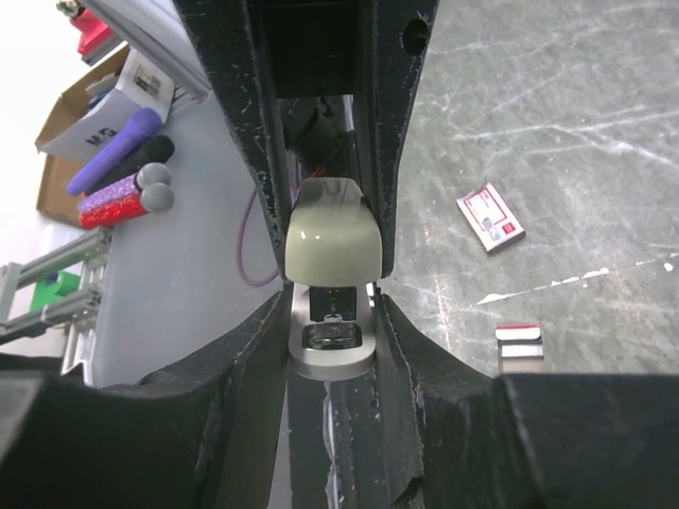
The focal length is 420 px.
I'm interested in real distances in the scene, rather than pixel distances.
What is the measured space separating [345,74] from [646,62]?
1.285ft

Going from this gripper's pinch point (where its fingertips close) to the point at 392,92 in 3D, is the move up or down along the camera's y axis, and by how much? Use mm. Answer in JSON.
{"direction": "up", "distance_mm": 65}

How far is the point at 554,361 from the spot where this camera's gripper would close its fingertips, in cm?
27.8

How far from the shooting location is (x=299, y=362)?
13.1cm

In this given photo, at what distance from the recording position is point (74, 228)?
2.31m

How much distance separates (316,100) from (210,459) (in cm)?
46.5

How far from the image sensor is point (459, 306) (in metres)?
0.41

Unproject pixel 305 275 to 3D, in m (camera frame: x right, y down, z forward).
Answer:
(-0.012, 0.007, 0.119)

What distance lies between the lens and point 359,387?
1.384 feet

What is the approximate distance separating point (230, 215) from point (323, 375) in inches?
20.33

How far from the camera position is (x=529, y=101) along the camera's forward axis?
17.63 inches

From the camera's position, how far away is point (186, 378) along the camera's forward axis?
75mm

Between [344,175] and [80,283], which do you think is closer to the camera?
[344,175]

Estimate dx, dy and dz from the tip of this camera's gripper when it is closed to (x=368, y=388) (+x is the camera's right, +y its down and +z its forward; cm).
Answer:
(2.7, 11.9, 26.9)

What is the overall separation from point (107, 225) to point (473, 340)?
2.214ft

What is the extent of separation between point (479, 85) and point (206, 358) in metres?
0.49

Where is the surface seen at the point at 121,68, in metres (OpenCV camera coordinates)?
(-0.453, -0.369, 0.827)

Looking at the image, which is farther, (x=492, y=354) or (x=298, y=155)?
(x=298, y=155)

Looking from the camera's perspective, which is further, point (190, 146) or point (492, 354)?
point (190, 146)

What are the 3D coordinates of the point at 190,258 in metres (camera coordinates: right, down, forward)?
(-0.236, 0.009, 0.625)

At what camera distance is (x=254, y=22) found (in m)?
0.11

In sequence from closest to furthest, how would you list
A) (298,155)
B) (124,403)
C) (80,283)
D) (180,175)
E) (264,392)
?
(124,403) < (264,392) < (298,155) < (180,175) < (80,283)

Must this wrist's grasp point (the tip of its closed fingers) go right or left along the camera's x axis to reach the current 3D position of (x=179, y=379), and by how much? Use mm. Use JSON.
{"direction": "left", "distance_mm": 25}

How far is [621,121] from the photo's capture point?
0.39 m

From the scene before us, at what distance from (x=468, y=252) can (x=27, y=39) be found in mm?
2703

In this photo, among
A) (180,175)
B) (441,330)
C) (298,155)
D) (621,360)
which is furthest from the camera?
(180,175)

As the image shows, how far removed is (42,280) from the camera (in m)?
0.83
